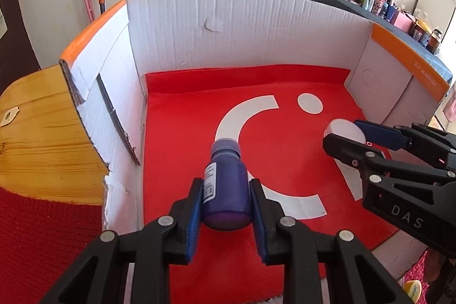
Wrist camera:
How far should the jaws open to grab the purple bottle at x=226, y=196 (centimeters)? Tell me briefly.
The purple bottle at x=226, y=196 measures 2.5 centimeters across.
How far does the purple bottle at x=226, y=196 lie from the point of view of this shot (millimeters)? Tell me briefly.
Along the camera's viewing axis, the purple bottle at x=226, y=196 is 96 millimeters out.
